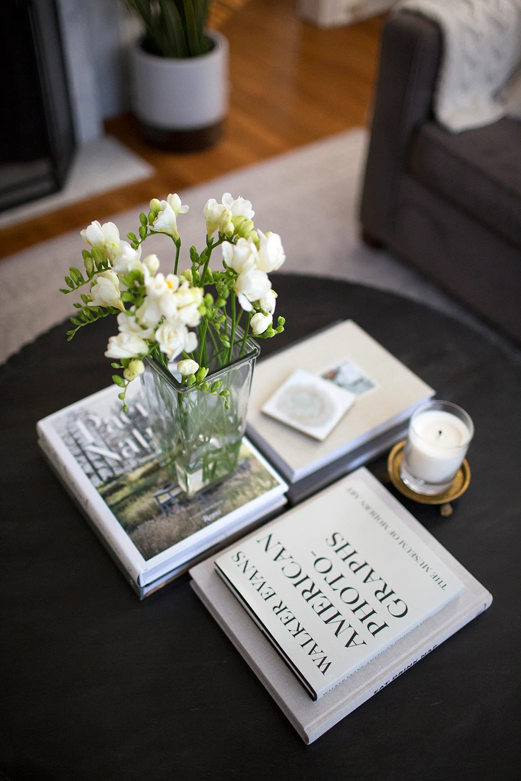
[request] Compare the depth of the beige linen book at (366, 675) and pixel (303, 13); which is closer to the camera?
[reply] The beige linen book at (366, 675)
[request] Looking at this photo, what's the depth of the square glass vase? Say it as you would aloud.
[reply] One hundred twenty-seven centimetres
[request] Which one is less deep in the scene, the white planter pot or pixel (512, 552)?
[reply] Pixel (512, 552)
[request] What distance is there between the beige linen book at (366, 675) and the square glass vase at (200, 415)? Say it as you would aloud.
[reply] Thirty-six centimetres
[request] Please tell me the depth of pixel (154, 145) as seen from the camera. Say it as you would aloud.
[reply] Two hundred ninety-three centimetres
[request] What distance is there between pixel (512, 552) and the white planter pot at (182, 95)? Say it as you would aloud.
[reply] One hundred seventy-nine centimetres
[request] How far is pixel (322, 323) from where the picture was taken? Say it as you would aloud.
[reply] One hundred sixty-five centimetres
[request] How far is pixel (154, 145) to pixel (322, 323)? Say it as you would aloud.
[reply] One hundred forty-six centimetres
